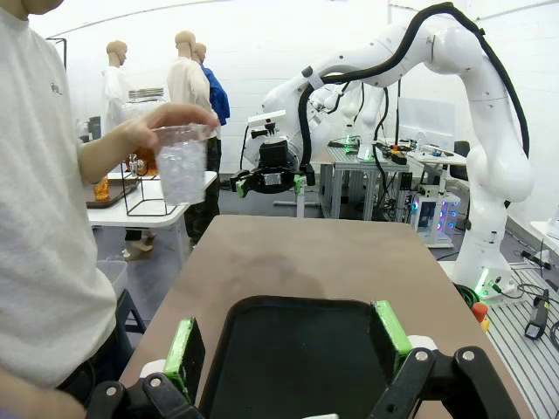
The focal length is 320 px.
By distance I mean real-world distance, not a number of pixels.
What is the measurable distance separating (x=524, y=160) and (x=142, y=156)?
3.222 ft

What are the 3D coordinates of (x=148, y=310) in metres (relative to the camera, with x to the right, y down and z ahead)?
(-0.766, 0.556, 1.676)

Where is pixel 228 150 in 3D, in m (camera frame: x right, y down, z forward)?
(-0.673, -0.828, 3.991)

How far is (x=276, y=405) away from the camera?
355 mm

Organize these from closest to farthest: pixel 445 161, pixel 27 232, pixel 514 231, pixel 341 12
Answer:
pixel 27 232 < pixel 445 161 < pixel 514 231 < pixel 341 12

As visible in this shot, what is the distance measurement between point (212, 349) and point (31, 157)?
37.0 centimetres

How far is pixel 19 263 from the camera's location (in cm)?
26.8

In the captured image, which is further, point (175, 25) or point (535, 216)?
point (175, 25)

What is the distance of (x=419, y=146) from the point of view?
7.701 feet

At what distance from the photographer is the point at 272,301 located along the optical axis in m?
0.551

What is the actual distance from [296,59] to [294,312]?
370.2 centimetres

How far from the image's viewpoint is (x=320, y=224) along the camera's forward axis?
88.7cm

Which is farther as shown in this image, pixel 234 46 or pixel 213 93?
pixel 234 46

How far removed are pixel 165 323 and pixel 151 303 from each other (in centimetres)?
141.4

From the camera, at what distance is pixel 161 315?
1.664 feet

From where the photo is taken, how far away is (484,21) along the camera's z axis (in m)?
2.667

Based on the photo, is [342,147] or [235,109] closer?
[342,147]

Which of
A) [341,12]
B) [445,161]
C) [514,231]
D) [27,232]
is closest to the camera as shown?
[27,232]

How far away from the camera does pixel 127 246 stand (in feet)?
7.396

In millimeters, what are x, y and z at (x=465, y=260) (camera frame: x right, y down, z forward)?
(503, 124, 752)

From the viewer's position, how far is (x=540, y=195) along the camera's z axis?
7.330 ft

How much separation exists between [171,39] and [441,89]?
350.9cm

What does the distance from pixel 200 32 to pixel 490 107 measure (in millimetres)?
3870
